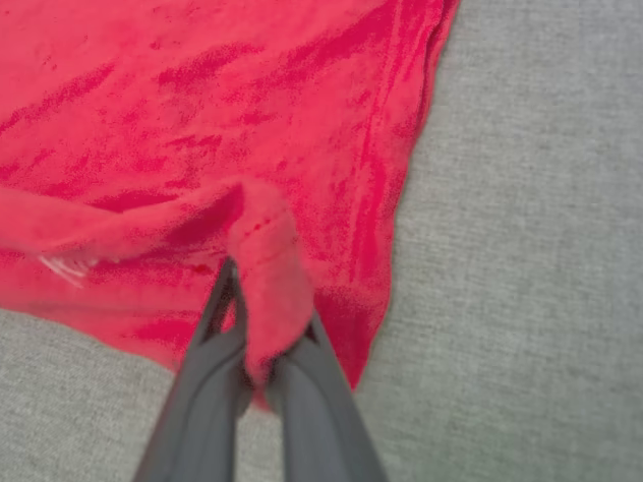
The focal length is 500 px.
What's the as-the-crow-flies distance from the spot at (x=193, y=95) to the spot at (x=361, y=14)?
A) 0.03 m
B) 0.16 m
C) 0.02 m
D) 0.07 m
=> D
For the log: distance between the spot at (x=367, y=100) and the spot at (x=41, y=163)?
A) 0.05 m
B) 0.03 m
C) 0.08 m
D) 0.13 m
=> D
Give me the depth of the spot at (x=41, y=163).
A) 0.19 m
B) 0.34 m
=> A
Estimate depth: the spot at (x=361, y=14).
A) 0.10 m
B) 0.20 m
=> B
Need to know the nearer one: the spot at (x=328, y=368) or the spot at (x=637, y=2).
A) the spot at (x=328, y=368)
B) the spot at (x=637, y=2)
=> A
